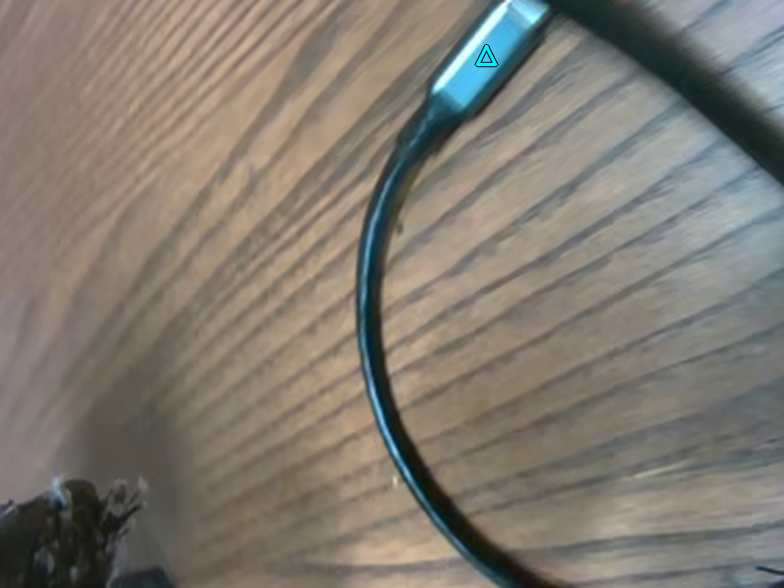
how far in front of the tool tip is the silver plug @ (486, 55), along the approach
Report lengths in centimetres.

Measured along the approach axis, the fingertips are short of the silver plug @ (486, 55) by 6.8 centimetres.

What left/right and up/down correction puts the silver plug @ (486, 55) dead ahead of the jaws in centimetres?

To face the silver plug @ (486, 55) head-on, the hand should translate 0.3 centimetres to the right and 5.2 centimetres up.

